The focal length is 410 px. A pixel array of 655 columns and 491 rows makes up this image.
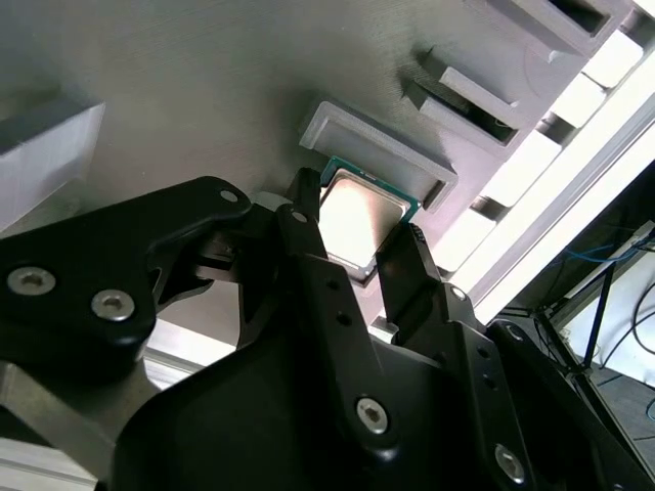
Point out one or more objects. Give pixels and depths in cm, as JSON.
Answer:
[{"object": "cpu", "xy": [359, 217], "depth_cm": 15.1}]

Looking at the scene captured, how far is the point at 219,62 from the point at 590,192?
0.516 ft

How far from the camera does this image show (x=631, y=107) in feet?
0.499

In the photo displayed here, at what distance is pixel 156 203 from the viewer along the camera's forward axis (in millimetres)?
95

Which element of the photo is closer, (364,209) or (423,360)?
(423,360)

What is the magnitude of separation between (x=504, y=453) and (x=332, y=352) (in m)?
0.033

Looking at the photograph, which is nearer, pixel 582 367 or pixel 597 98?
pixel 597 98

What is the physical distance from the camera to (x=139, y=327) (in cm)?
6.5

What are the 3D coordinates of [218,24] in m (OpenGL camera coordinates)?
(-0.035, 0.071, -0.130)

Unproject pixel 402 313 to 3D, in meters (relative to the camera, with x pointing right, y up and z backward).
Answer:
(0.025, -0.023, -0.133)

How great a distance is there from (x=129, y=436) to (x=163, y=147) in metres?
0.121

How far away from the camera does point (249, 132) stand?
0.491ft

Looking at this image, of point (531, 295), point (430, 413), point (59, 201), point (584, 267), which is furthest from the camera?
point (531, 295)

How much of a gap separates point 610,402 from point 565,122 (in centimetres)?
194.1

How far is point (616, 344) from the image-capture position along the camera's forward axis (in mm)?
1246

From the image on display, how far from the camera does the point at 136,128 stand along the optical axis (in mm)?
148

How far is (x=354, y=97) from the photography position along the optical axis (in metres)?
0.143

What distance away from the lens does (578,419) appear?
3.50 inches
